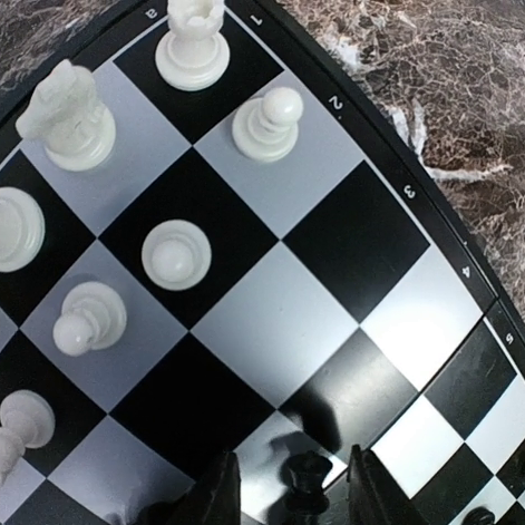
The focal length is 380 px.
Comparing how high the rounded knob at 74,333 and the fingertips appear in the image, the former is higher.
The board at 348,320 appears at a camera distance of 3.9 inches.
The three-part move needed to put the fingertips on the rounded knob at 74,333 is 1.6 inches to the left, 2.0 inches up and 0.4 inches back.
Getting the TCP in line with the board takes 0.6 inches to the right and 1.3 inches up.
